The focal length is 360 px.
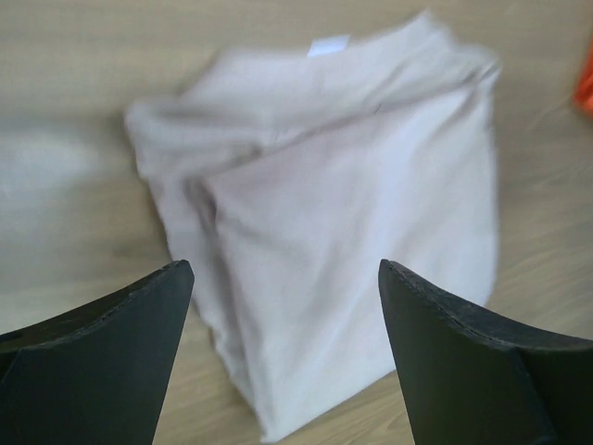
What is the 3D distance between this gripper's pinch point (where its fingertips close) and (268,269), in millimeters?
112

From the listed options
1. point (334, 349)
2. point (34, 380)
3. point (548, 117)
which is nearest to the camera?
point (34, 380)

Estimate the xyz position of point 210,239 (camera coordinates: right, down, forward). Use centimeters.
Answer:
(-5.8, 0.8, 23.8)

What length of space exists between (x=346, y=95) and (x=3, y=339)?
24.2 cm

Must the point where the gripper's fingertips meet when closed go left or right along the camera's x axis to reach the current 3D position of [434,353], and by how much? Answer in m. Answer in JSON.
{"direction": "right", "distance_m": 0.041}

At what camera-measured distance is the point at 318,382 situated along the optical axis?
0.280 m

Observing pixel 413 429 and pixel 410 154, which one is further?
pixel 410 154

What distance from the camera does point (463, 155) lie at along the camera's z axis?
1.062ft

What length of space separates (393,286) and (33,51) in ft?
0.676

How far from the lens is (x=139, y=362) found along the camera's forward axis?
10.3cm

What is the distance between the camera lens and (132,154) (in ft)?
0.684

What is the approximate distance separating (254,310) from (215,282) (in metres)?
0.037

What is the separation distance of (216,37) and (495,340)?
22.0cm

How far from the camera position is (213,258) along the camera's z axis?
0.241 meters

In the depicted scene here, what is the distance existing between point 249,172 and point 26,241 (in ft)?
0.431

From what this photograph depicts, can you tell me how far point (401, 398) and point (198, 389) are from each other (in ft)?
0.655

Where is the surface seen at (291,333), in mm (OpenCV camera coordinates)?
(-6, 80, 276)

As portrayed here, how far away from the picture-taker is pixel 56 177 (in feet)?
0.637

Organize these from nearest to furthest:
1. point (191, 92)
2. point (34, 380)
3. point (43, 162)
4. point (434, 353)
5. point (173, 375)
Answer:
point (34, 380), point (434, 353), point (43, 162), point (191, 92), point (173, 375)

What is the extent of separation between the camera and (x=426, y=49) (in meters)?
0.285

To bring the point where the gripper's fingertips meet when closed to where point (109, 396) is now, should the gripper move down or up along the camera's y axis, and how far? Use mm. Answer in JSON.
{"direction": "down", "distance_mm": 25}

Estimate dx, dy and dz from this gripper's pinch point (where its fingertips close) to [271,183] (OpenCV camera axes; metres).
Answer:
(-0.013, -0.047, 0.099)

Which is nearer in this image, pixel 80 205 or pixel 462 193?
pixel 80 205

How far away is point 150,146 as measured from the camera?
0.694 feet

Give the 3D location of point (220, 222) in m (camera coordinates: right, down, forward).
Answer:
(-0.051, -0.004, 0.238)

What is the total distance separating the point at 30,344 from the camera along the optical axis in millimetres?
67

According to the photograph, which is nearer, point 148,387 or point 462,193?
point 148,387
